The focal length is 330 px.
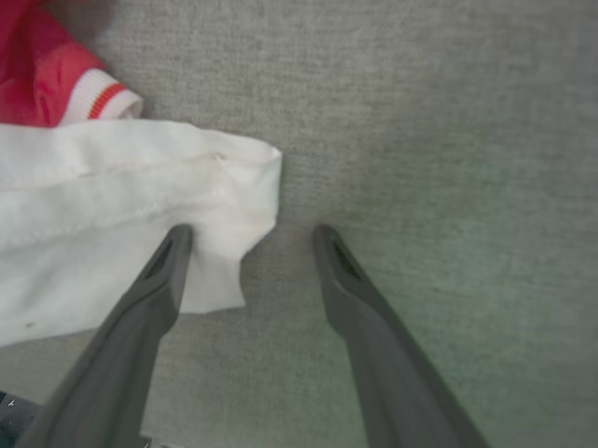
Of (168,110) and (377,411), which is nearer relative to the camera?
(377,411)

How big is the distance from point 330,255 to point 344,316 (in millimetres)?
17

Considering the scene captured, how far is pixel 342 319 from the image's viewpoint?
85 mm

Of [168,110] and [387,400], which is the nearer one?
[387,400]

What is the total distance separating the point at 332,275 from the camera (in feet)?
0.287

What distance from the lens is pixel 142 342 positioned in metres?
0.067

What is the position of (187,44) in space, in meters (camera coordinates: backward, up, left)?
(-0.107, 0.063, 0.039)

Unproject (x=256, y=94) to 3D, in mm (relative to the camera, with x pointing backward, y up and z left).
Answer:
(-109, 44, 14)

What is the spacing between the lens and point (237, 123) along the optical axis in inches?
4.40

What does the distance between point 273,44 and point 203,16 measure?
0.027 metres

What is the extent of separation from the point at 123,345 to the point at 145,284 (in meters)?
0.017

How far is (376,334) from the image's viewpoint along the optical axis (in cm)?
7.5

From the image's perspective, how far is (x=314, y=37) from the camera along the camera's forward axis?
0.342 ft

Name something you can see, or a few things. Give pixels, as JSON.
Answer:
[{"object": "white sleeve", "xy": [22, 213]}]

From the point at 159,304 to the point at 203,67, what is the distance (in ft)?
0.269

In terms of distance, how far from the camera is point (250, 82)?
0.359 feet

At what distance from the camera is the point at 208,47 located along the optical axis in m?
0.108
